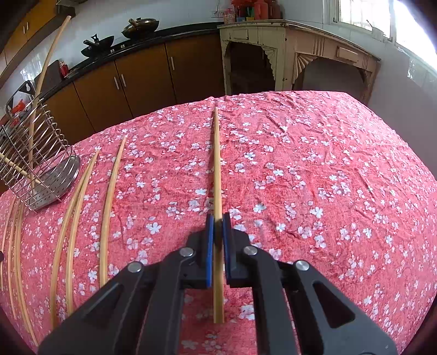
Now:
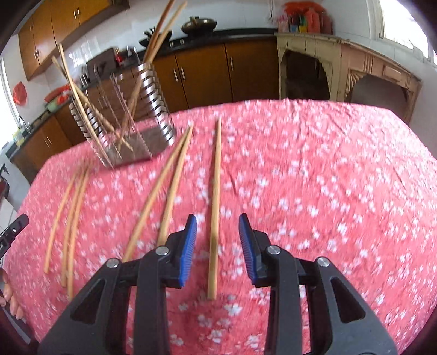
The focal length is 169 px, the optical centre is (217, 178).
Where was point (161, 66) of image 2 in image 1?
[102, 76]
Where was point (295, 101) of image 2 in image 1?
[221, 99]
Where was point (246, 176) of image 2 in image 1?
[136, 220]
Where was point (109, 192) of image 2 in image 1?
[34, 240]
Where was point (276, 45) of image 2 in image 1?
[219, 38]
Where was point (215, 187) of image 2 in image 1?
[104, 238]
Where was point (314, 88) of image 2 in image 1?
[261, 78]
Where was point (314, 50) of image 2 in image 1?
[256, 38]
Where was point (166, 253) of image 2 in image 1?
on the gripper
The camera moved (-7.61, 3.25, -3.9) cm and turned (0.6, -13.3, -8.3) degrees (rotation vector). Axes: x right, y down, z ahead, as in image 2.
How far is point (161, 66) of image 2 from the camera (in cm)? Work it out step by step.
Match in image 1: (102, 76)
Lens distortion: too large to triangulate
Estimated depth ≈ 100.3 cm
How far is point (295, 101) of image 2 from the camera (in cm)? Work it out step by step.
Match in image 1: (221, 99)
Lens distortion: too large to triangulate
Estimated depth ≈ 30.0 cm
